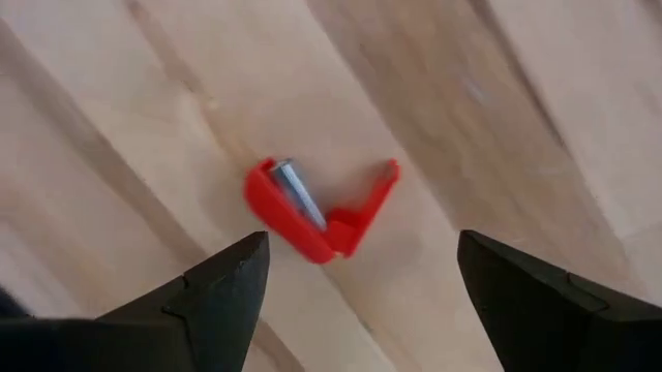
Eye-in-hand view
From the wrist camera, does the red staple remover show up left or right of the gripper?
left
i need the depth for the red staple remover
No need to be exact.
about 0.11 m
